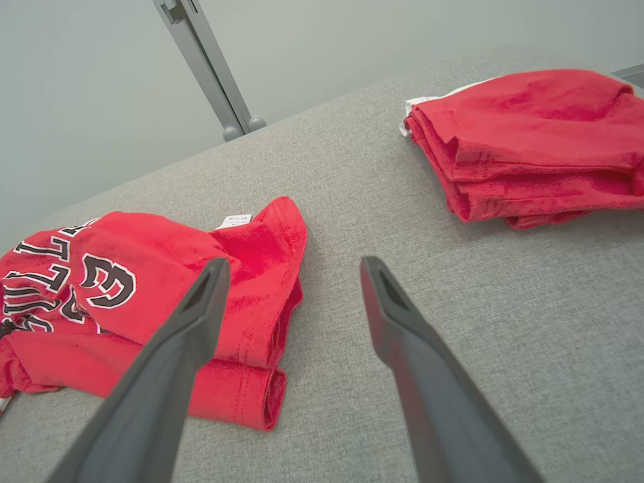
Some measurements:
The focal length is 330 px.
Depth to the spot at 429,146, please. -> about 25.2 cm
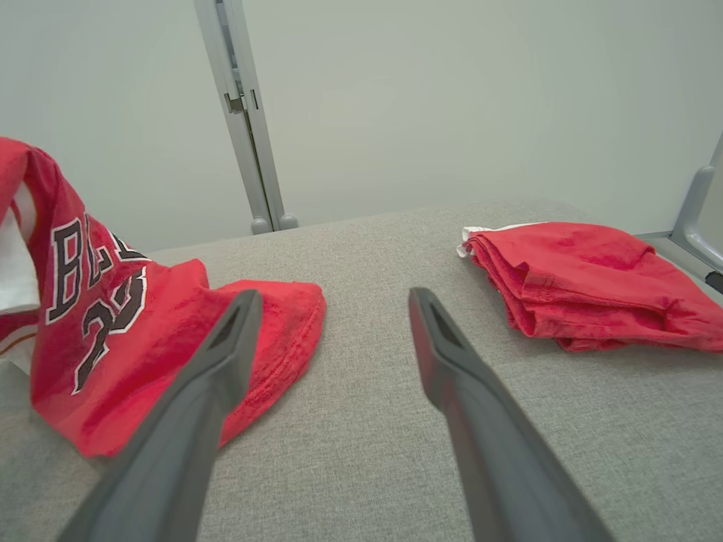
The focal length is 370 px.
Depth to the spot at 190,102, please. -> about 67.7 cm
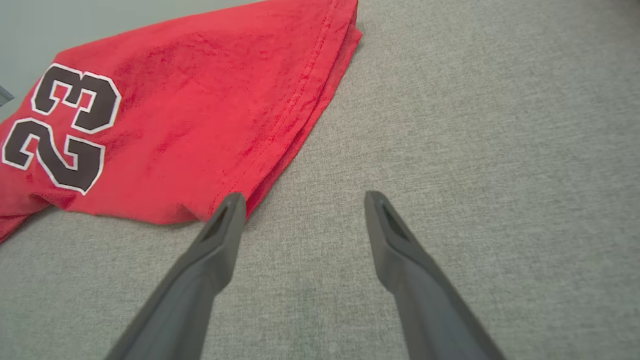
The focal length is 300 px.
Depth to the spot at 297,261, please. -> about 15.7 cm
